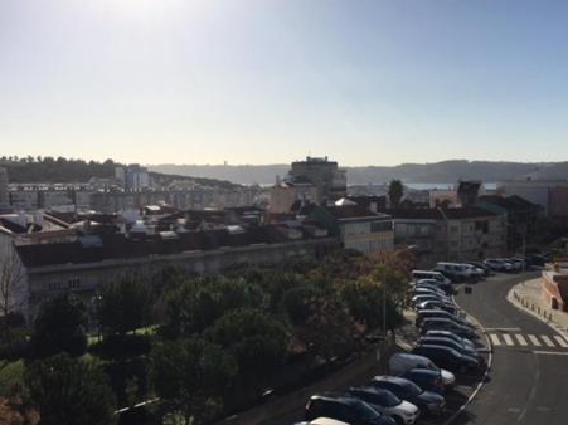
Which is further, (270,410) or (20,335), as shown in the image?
(20,335)

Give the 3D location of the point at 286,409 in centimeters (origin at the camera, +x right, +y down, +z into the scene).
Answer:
(11, 888, 2888)

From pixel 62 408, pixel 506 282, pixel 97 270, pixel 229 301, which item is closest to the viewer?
pixel 62 408

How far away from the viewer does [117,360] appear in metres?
38.4

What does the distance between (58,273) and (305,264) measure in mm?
20511

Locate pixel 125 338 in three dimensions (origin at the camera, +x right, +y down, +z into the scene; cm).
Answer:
(-1011, 809, 4144)

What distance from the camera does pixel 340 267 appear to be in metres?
56.8

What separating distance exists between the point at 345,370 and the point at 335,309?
141 inches

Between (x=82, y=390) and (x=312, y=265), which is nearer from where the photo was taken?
(x=82, y=390)

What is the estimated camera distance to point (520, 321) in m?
49.9

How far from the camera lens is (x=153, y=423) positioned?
29273mm

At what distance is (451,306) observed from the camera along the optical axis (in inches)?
2073

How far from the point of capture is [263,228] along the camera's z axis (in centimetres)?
7092

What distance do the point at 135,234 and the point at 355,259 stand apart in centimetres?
2134

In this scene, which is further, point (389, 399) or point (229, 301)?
point (229, 301)

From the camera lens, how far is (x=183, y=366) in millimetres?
24550

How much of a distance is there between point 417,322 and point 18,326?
31.0 meters

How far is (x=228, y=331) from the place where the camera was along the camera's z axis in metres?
30.3

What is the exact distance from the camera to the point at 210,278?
40982mm

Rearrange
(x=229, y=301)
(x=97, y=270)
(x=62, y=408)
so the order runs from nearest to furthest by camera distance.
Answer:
(x=62, y=408), (x=229, y=301), (x=97, y=270)

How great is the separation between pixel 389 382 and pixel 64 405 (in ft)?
49.4

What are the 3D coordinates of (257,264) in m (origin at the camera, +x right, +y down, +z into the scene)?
(-2.63, 5.24, 64.75)

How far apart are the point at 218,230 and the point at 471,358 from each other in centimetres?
3697
